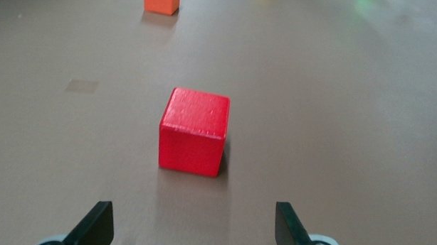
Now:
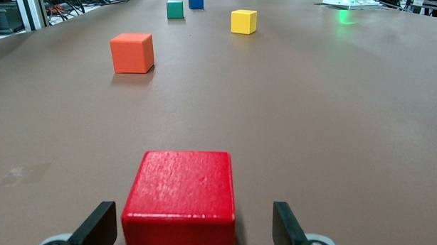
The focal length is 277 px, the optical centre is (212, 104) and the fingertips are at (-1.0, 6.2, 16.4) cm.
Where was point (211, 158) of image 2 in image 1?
[217, 99]
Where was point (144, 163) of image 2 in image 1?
[173, 95]
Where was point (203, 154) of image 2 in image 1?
[212, 96]
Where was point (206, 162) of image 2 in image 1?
[213, 102]
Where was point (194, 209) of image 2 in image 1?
[202, 128]
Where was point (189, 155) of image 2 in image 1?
[203, 95]
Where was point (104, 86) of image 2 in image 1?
[135, 21]
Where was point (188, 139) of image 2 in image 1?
[201, 82]
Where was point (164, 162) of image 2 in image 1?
[186, 97]
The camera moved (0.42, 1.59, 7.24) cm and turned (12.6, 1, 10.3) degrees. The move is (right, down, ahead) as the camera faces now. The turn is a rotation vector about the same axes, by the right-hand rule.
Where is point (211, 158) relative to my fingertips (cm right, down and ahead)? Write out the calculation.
Match in image 1: (217, 99)
Lens distortion: small
Corrected for the turn = (217, 99) rotated by (-12.6, -1, -10.3) degrees = (217, 160)
Shift in x = 217 - 211 = 6 px, too small to triangulate
Estimated depth ≈ 14.8 cm
Right of the camera = (x - centre x) × depth / focal length = (211 - 212) × 14.8 / 277 = -0.1 cm
Down from the camera = (y - centre y) × depth / focal length = (158 - 104) × 14.8 / 277 = 2.9 cm
From the fingertips = (right, down, depth) - fingertips = (-0.1, 2.9, 14.8) - (-1.0, 6.2, 16.4) = (0.9, -3.3, -1.6) cm
Is that point where the fingertips would close? no
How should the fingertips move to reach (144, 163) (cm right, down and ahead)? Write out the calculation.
Match in image 1: (173, 95)
Lens distortion: small
Corrected for the turn = (173, 95) rotated by (-12.6, -1, -10.3) degrees = (172, 164)
Shift in x = 172 - 144 = 28 px
Pixels from centre = 172 - 212 = -40 px
Depth = (focal length × move right - pixels from centre × move ahead) / shift = (277 × 0.42 - (-40) × 7.24) / 28 = (116.34 - (-289.6)) / 28 = 405.94 / 28 = 14.5 cm
Right of the camera = (x - centre x) × depth / focal length = (144 - 212) × 14.5 / 277 = -3.6 cm
Down from the camera = (y - centre y) × depth / focal length = (163 - 104) × 14.5 / 277 = 3.1 cm
From the fingertips = (right, down, depth) - fingertips = (-3.6, 3.1, 14.5) - (-1.0, 6.2, 16.4) = (-2.6, -3.1, -1.9) cm
Is that point where the fingertips would close? no
